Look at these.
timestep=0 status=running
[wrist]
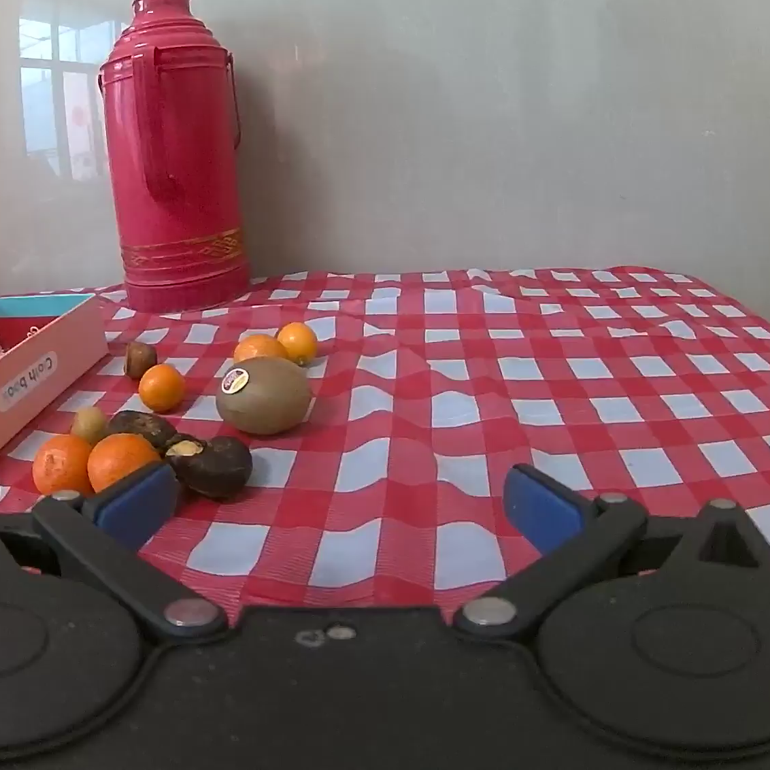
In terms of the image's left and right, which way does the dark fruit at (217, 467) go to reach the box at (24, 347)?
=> left
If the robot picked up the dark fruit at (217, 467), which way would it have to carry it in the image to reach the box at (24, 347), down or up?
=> up
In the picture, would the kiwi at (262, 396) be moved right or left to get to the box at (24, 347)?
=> left
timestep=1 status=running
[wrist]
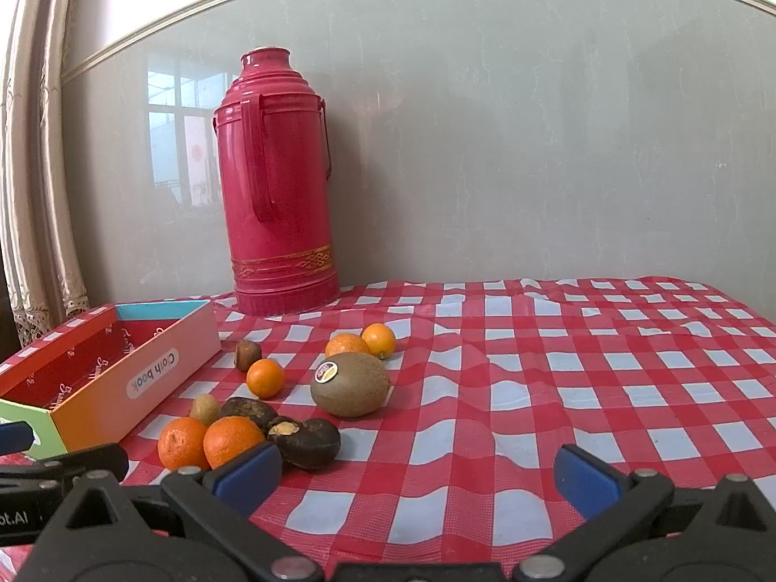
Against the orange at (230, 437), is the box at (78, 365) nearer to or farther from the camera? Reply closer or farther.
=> farther
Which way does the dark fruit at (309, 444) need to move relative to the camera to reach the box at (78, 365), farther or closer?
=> farther
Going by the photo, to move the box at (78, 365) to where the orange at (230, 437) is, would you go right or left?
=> right
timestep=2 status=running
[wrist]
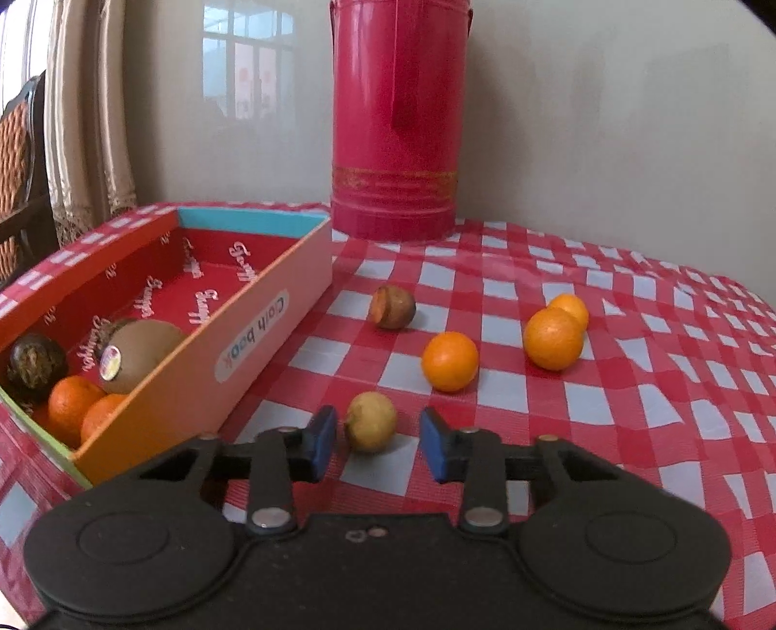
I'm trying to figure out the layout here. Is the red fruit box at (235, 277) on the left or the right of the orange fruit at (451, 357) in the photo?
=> left
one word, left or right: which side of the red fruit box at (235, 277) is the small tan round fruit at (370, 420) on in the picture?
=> right
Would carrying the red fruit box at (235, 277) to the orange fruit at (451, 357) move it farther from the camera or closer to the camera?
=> closer
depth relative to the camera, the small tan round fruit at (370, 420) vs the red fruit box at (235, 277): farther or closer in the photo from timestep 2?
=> closer
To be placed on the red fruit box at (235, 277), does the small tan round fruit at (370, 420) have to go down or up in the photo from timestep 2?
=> up
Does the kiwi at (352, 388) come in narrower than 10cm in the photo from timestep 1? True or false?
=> true
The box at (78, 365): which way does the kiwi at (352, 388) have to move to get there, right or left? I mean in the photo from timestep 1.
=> left
